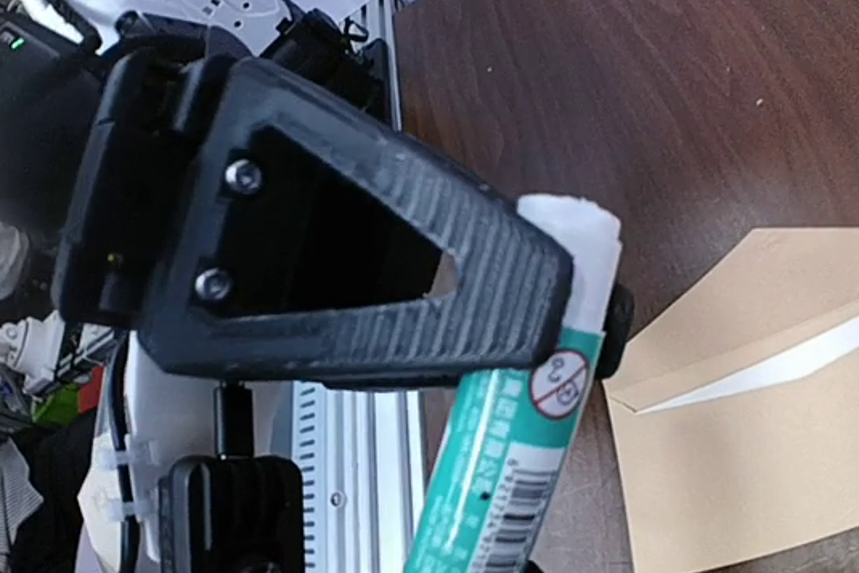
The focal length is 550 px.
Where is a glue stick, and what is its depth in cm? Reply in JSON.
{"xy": [514, 419], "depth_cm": 7.0}
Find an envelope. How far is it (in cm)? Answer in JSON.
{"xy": [750, 398], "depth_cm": 23.6}
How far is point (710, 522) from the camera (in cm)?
22.7
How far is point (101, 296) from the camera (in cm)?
10.6
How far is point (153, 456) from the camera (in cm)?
12.9
